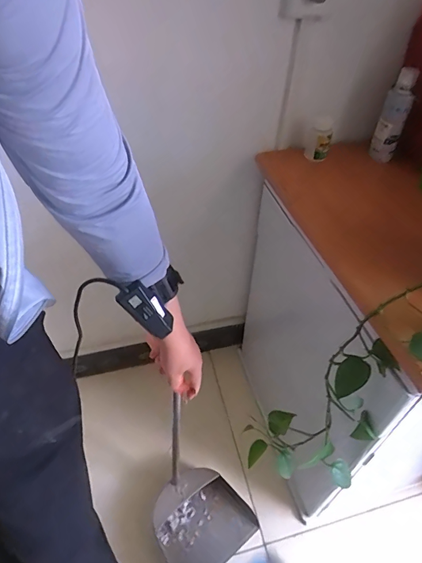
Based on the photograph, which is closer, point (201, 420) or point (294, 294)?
point (294, 294)

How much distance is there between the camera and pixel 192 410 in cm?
127.4

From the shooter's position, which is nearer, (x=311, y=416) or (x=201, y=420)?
(x=311, y=416)

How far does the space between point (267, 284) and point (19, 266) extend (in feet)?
2.621

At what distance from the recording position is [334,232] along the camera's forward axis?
2.273 ft

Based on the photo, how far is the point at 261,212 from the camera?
893 mm

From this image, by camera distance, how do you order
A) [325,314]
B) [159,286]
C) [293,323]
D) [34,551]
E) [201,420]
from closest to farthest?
1. [159,286]
2. [34,551]
3. [325,314]
4. [293,323]
5. [201,420]

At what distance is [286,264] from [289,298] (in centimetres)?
11.0

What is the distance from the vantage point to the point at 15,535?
532 mm

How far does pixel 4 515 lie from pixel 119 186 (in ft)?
1.484

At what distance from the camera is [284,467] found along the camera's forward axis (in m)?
0.789

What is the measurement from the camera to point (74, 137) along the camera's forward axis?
0.952 feet

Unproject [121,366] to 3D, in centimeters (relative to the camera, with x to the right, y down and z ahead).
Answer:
(-31.4, 29.9, 137.1)

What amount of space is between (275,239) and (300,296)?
149 mm

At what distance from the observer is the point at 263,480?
1126 millimetres

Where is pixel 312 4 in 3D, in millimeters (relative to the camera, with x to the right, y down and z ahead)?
(176, -478, 647)

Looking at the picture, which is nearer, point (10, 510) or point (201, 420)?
point (10, 510)

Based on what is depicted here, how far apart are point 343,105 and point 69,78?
0.832 metres

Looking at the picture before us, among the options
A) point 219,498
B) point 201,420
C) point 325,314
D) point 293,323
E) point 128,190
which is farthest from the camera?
point 201,420

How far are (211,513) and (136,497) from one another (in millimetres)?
274

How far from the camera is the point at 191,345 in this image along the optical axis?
565mm

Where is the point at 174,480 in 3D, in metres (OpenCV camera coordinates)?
(-0.095, 0.528, 1.033)

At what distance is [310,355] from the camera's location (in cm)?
98.1
